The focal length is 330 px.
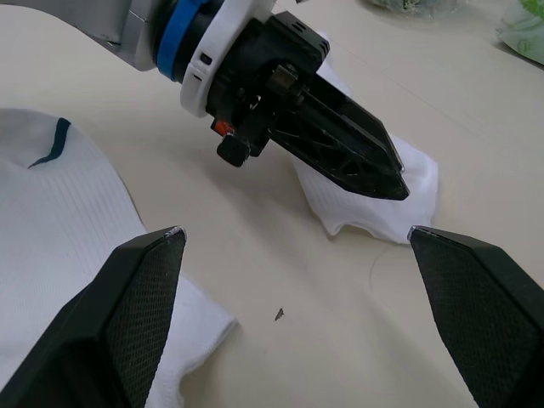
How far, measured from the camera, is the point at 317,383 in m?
0.144

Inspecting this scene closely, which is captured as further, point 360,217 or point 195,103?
point 360,217

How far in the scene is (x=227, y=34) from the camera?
0.453 feet

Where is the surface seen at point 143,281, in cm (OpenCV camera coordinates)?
(-2.7, 1.7, 7.1)

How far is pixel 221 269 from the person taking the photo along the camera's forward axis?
175 millimetres

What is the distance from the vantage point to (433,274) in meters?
0.091

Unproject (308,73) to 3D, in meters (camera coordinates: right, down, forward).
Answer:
(0.016, -0.057, 0.145)

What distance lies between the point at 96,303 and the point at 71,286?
120 mm

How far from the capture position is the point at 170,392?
0.437 ft

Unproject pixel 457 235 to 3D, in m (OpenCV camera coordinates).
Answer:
(0.050, 0.009, 0.089)

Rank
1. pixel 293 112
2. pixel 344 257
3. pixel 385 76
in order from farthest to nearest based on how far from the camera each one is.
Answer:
1. pixel 385 76
2. pixel 344 257
3. pixel 293 112

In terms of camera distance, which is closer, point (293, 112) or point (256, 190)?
point (293, 112)

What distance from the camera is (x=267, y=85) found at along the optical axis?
145 millimetres

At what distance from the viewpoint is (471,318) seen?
73 mm

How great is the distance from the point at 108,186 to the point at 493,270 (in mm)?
199

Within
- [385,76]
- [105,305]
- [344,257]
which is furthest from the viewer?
[385,76]

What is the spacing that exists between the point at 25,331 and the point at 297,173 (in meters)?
0.167

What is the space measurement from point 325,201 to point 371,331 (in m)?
0.081

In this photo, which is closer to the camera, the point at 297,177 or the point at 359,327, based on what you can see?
the point at 359,327

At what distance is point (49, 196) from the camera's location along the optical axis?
193 mm

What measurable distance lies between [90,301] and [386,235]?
16.9cm

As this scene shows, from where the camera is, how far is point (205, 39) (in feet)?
0.458

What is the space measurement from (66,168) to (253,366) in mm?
165
